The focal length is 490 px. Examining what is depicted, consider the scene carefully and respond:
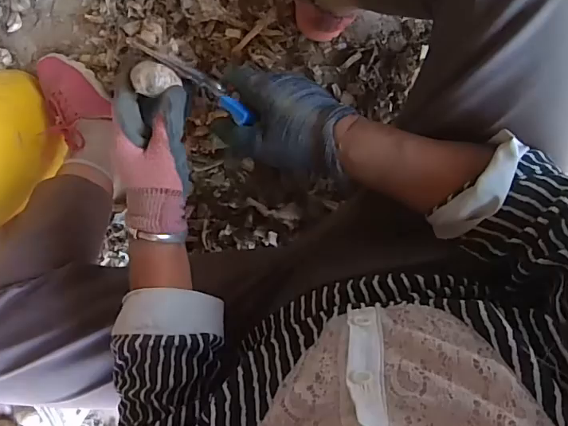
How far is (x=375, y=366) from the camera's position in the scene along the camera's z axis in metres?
0.292

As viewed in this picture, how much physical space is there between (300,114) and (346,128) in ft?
0.137

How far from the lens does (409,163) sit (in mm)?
393

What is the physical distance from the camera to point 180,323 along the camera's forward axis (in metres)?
0.427

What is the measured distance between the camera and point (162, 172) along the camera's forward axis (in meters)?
0.420

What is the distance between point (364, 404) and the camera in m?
0.260

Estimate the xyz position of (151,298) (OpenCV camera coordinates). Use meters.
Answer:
(-0.118, 0.079, 0.431)

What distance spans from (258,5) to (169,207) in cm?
39.1

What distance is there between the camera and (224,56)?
690 millimetres

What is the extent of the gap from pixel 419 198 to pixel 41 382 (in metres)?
0.417

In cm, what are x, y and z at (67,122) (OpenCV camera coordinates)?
(-32.2, -13.6, 67.2)

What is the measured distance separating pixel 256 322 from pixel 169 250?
0.352ft

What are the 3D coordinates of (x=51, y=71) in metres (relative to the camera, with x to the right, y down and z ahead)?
(-0.356, -0.224, 0.679)

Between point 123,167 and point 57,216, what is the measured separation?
0.240 metres

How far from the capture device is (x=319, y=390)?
28.7cm

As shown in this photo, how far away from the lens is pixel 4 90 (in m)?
0.629

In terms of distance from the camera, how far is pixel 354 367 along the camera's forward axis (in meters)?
0.293
